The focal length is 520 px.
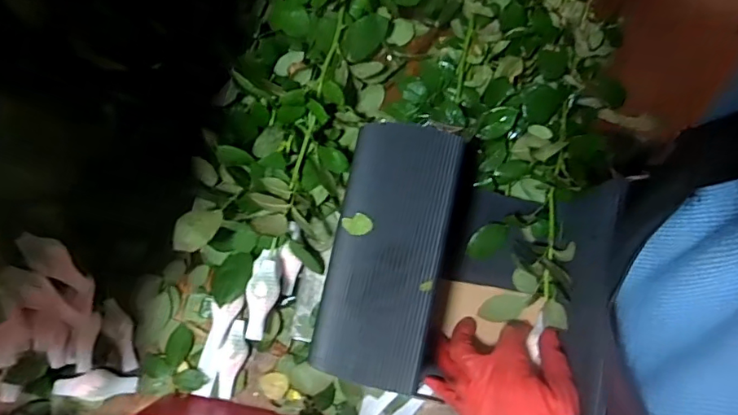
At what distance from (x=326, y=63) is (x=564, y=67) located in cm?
27.6

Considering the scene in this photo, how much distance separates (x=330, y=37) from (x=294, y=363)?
364mm

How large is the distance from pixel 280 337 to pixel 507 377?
0.859 feet

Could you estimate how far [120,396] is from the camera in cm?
56.7

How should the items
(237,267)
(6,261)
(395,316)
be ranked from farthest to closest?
(237,267), (6,261), (395,316)

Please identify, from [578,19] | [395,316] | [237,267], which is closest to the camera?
[395,316]

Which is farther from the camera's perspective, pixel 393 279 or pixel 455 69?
pixel 455 69

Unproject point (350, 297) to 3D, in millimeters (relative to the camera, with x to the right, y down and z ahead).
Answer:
(-15, 72, 416)

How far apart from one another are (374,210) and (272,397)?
0.27 meters

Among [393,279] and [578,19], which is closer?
[393,279]

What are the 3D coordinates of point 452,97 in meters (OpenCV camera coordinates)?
(0.097, -0.128, 0.604)

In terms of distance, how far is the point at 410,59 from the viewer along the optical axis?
64.1 cm

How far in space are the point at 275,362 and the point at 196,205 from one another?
0.19 m

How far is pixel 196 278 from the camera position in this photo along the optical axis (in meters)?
0.60

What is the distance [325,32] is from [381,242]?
29.0 cm

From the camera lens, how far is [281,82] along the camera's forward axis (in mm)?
602

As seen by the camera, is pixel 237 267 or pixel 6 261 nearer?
pixel 6 261

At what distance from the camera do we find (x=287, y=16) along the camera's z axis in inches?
22.99

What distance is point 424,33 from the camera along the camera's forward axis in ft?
2.18

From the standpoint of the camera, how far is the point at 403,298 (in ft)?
1.33

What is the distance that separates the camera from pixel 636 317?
307 mm

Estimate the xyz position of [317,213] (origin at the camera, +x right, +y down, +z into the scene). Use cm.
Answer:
(-5.7, 0.7, 57.6)

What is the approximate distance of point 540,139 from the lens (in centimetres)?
57.4
